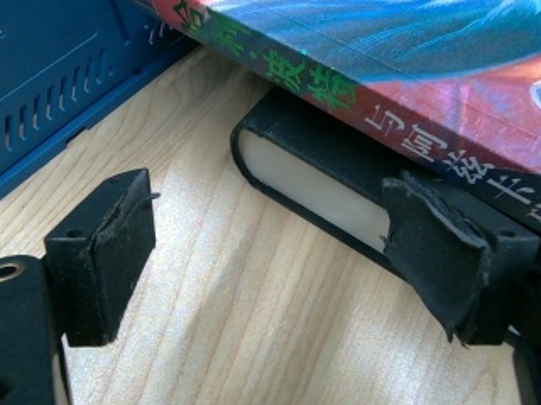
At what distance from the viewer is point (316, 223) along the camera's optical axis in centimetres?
13.9

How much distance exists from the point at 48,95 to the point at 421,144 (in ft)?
0.449

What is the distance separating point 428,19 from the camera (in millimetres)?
109

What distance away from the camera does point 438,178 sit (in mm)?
92

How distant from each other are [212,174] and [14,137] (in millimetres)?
78

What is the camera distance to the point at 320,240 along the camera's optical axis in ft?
0.451

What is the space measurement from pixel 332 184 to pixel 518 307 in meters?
0.056

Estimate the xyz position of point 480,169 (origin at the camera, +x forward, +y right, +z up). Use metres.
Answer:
(0.089, 0.049, 0.008)

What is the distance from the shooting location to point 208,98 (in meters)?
0.169

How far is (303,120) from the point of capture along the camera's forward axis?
4.58 inches

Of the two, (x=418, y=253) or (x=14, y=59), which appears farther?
(x=14, y=59)

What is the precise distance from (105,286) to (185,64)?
136 millimetres

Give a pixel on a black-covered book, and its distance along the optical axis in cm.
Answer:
(305,181), 12.2 cm

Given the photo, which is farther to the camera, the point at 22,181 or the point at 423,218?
the point at 22,181

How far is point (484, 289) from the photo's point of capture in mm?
71

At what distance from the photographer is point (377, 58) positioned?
0.334 ft

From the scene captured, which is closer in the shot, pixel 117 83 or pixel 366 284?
pixel 366 284

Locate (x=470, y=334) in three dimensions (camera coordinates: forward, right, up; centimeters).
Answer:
(7.5, 4.0, -2.6)
